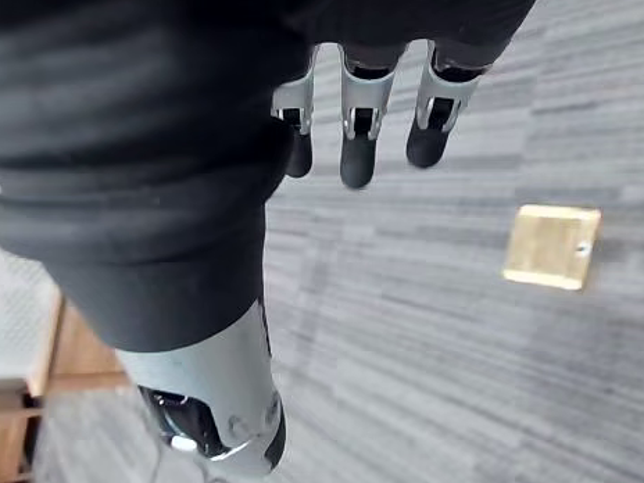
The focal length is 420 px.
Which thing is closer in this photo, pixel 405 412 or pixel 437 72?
pixel 437 72

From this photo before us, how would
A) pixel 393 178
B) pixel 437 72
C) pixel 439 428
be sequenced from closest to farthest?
pixel 437 72, pixel 439 428, pixel 393 178

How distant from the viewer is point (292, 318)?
99.4 cm

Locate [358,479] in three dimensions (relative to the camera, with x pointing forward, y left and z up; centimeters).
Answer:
(76.9, -6.9, -44.7)

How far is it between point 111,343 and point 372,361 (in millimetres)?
763

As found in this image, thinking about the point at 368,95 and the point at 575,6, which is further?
the point at 575,6

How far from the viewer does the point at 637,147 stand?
548mm

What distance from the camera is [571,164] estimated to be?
23.74 inches

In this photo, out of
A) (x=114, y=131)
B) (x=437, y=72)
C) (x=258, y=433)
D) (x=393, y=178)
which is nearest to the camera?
(x=114, y=131)

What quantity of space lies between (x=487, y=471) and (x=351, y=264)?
0.443 metres

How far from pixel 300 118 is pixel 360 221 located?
2.480ft

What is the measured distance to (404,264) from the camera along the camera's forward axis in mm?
784

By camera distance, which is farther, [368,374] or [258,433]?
[368,374]

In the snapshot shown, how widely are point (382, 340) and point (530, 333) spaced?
27.4 centimetres

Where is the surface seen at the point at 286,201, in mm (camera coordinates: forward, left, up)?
(1099, 92, 104)

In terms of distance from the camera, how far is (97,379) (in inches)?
37.87

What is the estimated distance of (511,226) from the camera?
0.649m

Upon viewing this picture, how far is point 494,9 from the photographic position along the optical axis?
6.7 cm

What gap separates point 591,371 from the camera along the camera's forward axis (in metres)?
0.535

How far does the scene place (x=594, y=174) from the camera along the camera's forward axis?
1.896 ft

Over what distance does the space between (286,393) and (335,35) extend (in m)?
0.973

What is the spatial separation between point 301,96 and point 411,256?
0.675 metres

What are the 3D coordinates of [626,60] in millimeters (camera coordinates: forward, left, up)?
(575, -418, 248)
